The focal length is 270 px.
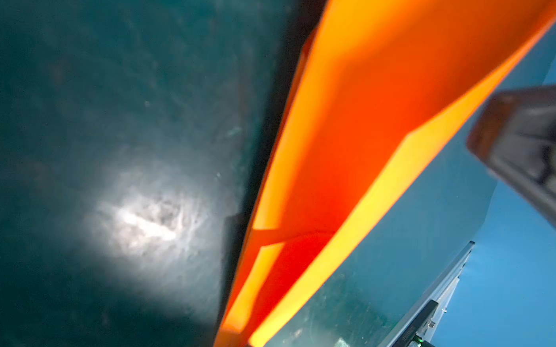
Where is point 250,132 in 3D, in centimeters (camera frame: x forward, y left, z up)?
(6.7, 0.7, 0.9)

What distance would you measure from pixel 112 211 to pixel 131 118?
0.66 inches

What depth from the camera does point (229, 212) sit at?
2.71 inches

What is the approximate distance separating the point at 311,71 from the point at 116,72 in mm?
40

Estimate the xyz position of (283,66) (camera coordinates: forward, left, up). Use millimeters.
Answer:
(67, -1, 24)

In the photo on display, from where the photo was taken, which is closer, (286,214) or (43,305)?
(43,305)

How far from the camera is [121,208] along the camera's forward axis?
1.88 inches

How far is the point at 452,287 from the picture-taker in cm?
53.7

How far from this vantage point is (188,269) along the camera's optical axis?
0.064 meters

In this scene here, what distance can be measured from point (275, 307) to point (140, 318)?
0.042m

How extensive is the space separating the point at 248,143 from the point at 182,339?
0.055 meters

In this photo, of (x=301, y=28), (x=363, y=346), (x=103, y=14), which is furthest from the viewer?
(x=363, y=346)

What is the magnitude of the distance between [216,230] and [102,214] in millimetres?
29

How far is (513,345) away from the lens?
518mm

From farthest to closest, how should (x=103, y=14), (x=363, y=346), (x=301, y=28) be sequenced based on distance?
(x=363, y=346) → (x=301, y=28) → (x=103, y=14)

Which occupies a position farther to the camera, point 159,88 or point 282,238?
point 282,238

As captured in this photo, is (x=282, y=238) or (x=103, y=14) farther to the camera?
(x=282, y=238)

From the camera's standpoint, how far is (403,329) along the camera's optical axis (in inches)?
13.03

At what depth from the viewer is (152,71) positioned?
4.6 centimetres

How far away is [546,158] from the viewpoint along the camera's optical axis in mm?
73

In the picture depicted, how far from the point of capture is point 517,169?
0.244 feet

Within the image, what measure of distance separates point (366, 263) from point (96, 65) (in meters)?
0.156

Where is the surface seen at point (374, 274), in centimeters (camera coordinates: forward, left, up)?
(17.8, -6.1, -6.2)
